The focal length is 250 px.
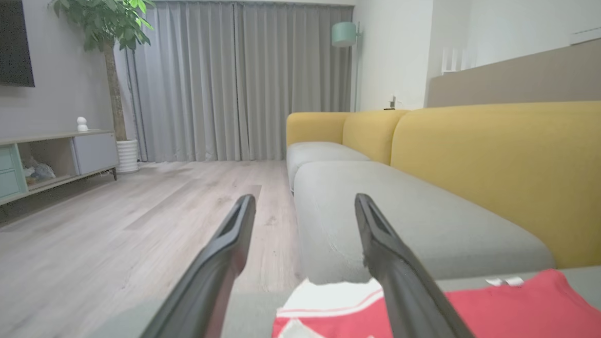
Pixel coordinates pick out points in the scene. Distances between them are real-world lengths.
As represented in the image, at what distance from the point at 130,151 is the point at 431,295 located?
333.0 centimetres

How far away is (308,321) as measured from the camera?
0.981ft

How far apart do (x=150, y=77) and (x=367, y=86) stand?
9.187 feet

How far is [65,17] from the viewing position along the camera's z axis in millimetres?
2292

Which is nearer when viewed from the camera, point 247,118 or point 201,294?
point 201,294

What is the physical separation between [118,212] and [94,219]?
145 mm

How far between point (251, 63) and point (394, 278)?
12.244ft

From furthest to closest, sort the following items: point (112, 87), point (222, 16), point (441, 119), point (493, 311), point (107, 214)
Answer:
point (222, 16)
point (112, 87)
point (107, 214)
point (441, 119)
point (493, 311)

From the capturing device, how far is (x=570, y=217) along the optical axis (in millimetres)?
561

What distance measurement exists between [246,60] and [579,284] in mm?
3667

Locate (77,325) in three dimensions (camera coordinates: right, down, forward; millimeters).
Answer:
(-698, 488, 724)

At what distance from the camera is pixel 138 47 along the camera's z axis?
10.710ft

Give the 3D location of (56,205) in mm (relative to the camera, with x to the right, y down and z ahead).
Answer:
(-1800, 266, 1779)

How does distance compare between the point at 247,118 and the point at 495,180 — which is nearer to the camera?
the point at 495,180

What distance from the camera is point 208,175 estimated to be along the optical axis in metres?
2.720

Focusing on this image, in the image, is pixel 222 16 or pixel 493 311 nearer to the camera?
pixel 493 311

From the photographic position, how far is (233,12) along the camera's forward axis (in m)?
3.295

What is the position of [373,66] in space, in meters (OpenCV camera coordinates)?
(0.788, -1.098, 2.733)

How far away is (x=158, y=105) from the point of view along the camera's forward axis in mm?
3424

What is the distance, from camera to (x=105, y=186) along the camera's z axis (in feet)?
7.421

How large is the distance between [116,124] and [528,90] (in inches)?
134.99

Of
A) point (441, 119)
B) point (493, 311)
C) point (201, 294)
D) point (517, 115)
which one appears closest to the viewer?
point (201, 294)

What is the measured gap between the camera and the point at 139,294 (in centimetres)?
87.5
